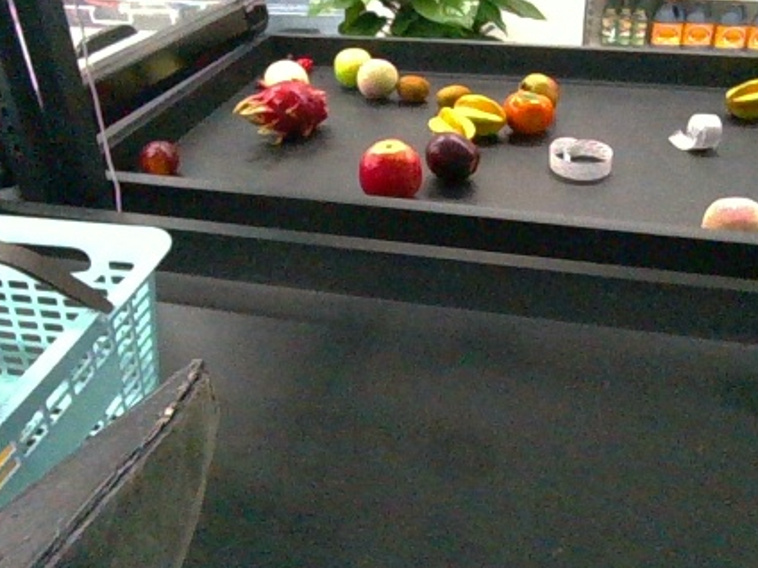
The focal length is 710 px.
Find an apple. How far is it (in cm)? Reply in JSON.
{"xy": [388, 165], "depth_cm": 106.8}
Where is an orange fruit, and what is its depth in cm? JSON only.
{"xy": [528, 109], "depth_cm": 126.8}
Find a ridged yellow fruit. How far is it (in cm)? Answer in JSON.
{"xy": [755, 100], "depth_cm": 129.5}
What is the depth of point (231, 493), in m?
0.620
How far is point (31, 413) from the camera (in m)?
0.441
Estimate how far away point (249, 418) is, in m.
0.691
